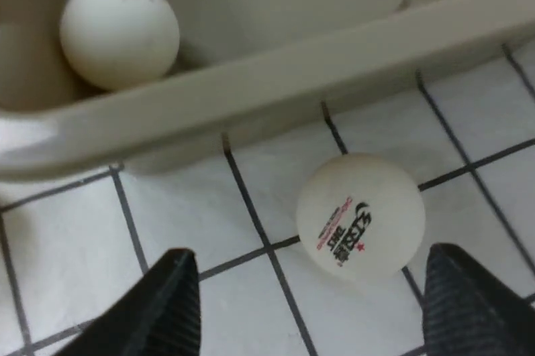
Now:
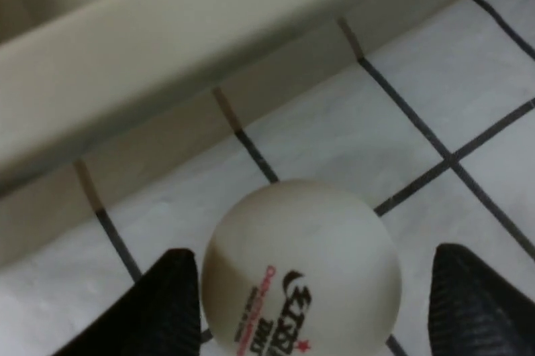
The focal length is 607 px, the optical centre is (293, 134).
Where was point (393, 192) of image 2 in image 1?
[426, 179]
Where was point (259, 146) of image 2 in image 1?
[339, 130]
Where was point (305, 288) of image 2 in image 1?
[368, 213]
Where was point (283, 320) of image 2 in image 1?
[352, 229]
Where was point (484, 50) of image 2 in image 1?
[509, 97]
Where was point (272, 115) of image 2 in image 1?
[352, 111]
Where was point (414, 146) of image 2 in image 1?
[446, 152]
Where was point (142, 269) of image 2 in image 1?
[250, 193]
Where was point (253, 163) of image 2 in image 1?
[333, 140]
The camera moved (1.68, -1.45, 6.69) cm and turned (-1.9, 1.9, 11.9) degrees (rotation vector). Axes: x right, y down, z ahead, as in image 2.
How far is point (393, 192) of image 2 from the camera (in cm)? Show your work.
In image 1: (426, 179)
Lens distortion: small
Without the rotation = (426, 179) rotated by (1.9, -1.9, -11.9) degrees = (409, 133)
Disparity in y = 133 - 192 = -59 px
Pixels from centre = 133 - 134 = -1 px
Depth = (focal length * move down - pixels from centre * move ahead) / disparity = (607 * (-1.45) - (-1) * 6.69) / (-59) = (-880.15 - (-6.69)) / (-59) = -873.46 / (-59) = 14.8 cm
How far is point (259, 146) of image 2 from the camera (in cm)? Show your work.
In image 1: (339, 130)
Lens distortion: small
Without the rotation = (339, 130) rotated by (1.9, -1.9, -11.9) degrees = (315, 103)
Disparity in x = 315 - 259 = 56 px
Pixels from centre = 315 - 293 = 22 px
Depth = (focal length * move right - pixels from centre * move ahead) / disparity = (607 * 1.68 - 22 * 6.69) / 56 = (1019.76 - 147.18) / 56 = 872.58 / 56 = 15.6 cm
